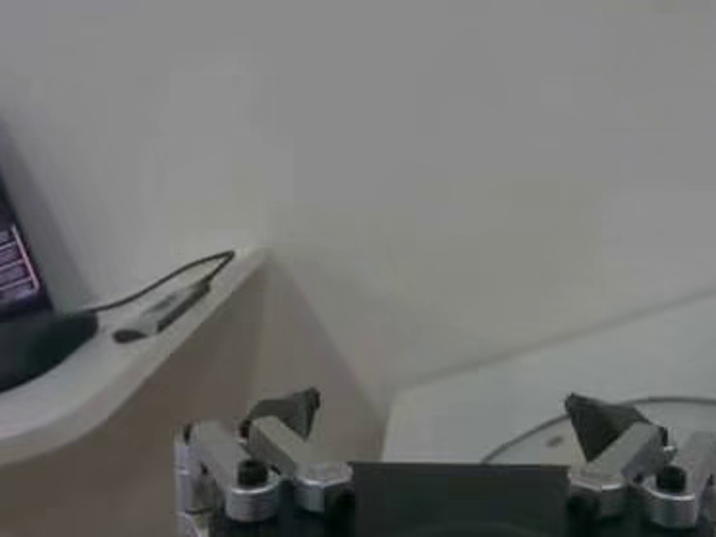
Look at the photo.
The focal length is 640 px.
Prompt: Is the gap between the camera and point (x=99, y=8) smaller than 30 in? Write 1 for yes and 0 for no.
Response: 1

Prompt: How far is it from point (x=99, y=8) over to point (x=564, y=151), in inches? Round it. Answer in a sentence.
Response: Point (x=99, y=8) and point (x=564, y=151) sit about 19 in from each other.

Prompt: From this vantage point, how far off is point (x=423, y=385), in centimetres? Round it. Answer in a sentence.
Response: Along the camera's viewing axis, point (x=423, y=385) is 69 cm out.

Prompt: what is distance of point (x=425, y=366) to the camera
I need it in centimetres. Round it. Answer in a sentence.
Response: The camera sees point (x=425, y=366) at a depth of 69 cm.

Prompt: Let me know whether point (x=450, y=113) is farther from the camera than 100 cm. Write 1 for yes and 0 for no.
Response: 0

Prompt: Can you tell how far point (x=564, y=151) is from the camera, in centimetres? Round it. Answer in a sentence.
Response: From where the picture was taken, point (x=564, y=151) is about 60 cm away.

